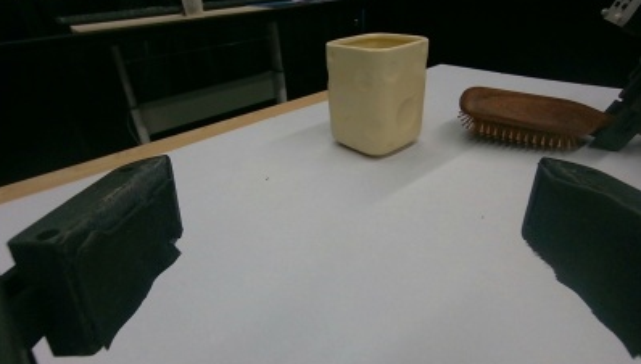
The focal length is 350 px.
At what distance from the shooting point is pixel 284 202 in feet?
1.013

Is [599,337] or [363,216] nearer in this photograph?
[599,337]

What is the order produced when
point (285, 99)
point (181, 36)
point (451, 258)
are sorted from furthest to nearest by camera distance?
point (285, 99) > point (181, 36) > point (451, 258)

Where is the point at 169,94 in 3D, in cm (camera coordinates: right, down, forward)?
(-71.3, -41.6, 166.4)

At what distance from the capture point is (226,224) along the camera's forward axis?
286mm

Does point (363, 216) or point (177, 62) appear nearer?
point (363, 216)

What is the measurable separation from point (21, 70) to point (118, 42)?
0.605 metres

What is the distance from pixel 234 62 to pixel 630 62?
5.301ft

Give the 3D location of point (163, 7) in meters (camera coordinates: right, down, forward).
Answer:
(-0.640, -0.713, 1.430)

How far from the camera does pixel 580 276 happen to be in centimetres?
7.4

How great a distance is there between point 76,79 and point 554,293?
1694 mm

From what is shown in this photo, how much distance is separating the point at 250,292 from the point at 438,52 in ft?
3.585

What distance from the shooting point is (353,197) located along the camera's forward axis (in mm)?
309

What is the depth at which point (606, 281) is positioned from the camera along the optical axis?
0.223ft

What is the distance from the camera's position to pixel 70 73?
1.375 metres

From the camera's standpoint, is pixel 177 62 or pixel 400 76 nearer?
pixel 400 76

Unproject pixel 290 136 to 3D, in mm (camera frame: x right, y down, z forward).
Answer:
(-37, -58, 441)

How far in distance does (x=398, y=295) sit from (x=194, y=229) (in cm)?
16.8

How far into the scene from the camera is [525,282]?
0.697 ft

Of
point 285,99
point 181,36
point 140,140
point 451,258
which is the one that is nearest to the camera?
point 451,258

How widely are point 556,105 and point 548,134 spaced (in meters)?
0.034

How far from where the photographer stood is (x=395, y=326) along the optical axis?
0.632ft

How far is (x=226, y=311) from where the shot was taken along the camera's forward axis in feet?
0.686
